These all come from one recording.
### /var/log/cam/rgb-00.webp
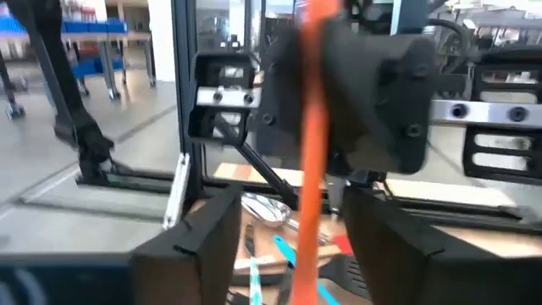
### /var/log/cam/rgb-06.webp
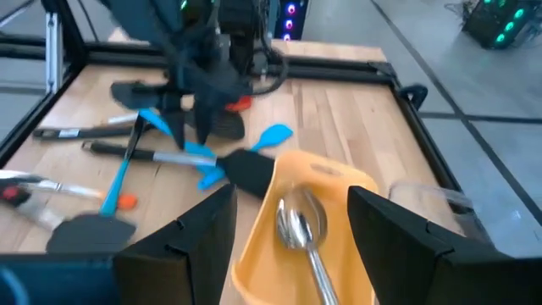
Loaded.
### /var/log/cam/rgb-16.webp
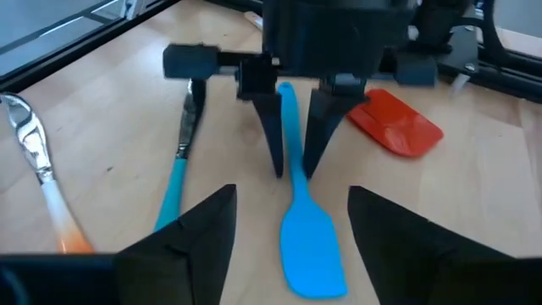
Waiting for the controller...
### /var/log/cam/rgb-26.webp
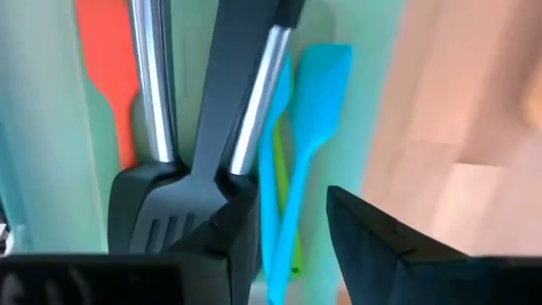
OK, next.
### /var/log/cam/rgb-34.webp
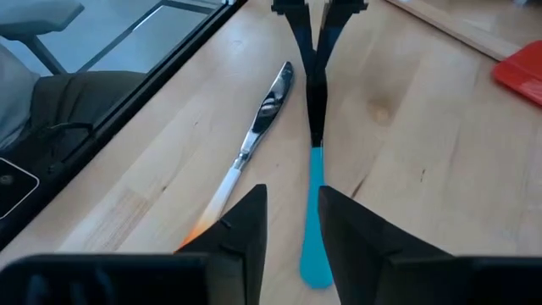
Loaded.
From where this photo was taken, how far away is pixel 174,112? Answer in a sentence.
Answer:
The depth of pixel 174,112 is 0.28 m.
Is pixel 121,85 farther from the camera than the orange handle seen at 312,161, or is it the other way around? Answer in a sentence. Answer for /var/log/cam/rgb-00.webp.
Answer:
From the camera's viewpoint, the farther of pixel 121,85 and the orange handle seen at 312,161 is pixel 121,85.
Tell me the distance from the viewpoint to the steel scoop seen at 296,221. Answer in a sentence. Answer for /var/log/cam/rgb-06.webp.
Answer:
The camera sees the steel scoop seen at 296,221 at a depth of 0.36 m.
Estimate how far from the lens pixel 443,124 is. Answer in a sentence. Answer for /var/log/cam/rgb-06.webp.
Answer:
Along the camera's viewing axis, pixel 443,124 is 1.93 m out.
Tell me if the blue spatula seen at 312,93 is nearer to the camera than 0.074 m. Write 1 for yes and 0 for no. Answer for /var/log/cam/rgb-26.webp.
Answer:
0
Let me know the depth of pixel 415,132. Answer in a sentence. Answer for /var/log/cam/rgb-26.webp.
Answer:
Pixel 415,132 appears at a camera distance of 0.20 m.
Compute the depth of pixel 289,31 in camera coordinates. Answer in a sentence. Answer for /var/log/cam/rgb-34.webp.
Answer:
Seen from the camera, pixel 289,31 lies at a depth of 0.32 m.
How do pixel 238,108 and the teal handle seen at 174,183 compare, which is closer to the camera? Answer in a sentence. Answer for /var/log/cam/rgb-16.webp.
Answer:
Weighing pixel 238,108 against the teal handle seen at 174,183 for camera distance, the nearer is the teal handle seen at 174,183.
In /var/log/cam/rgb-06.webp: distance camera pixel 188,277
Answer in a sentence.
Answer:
Measured from the camera, pixel 188,277 is 0.06 m away.
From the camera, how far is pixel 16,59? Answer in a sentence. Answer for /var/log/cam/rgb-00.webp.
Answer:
Pixel 16,59 sits 3.53 m from the camera.
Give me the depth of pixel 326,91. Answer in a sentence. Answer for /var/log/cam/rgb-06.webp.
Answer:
The camera's distance to pixel 326,91 comes out to 0.63 m.
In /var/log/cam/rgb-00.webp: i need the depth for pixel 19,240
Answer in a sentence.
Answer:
From the look of it, pixel 19,240 is 1.58 m from the camera.
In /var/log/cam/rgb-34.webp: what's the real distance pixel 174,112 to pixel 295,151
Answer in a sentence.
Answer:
In the real scene, pixel 174,112 and pixel 295,151 are separated by 0.13 m, point to point.
